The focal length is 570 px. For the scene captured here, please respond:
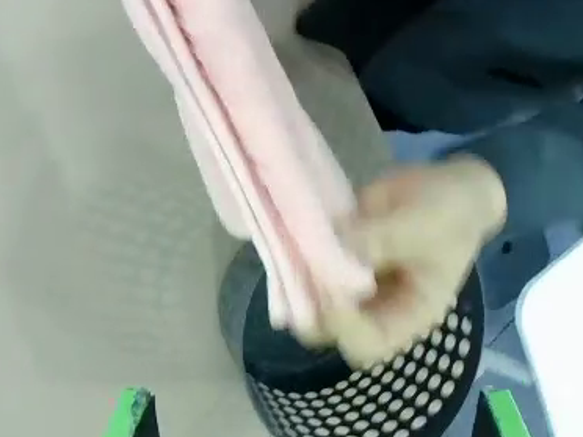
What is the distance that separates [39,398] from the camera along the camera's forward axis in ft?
1.85

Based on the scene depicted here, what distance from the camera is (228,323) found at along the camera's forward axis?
24.13 inches

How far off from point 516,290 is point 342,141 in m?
0.89

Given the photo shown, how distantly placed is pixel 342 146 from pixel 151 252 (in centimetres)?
25.3

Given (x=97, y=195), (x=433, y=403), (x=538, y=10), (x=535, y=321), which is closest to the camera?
(x=538, y=10)

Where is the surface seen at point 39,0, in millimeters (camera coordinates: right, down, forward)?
(-270, -237, 541)

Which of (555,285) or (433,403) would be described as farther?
(555,285)

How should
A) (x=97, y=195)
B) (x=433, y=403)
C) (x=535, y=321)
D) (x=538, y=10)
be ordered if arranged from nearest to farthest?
(x=538, y=10) → (x=433, y=403) → (x=97, y=195) → (x=535, y=321)

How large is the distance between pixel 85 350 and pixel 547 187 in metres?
0.48

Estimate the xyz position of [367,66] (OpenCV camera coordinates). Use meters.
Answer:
(0.090, -0.182, 0.659)

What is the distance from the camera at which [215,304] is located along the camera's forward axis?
627mm

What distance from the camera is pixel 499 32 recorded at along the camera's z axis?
46.9 centimetres

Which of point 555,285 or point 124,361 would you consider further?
point 555,285

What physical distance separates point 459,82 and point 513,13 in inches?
5.39

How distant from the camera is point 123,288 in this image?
0.59 metres

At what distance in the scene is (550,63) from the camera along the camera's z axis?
0.46 meters

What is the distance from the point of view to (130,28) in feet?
1.89

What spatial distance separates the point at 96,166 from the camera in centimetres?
57.6

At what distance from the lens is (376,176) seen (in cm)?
68.6

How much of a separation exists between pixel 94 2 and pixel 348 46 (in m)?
0.29

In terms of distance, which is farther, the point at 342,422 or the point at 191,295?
the point at 191,295

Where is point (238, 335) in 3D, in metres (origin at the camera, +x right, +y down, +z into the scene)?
(-0.057, 0.126, 0.603)
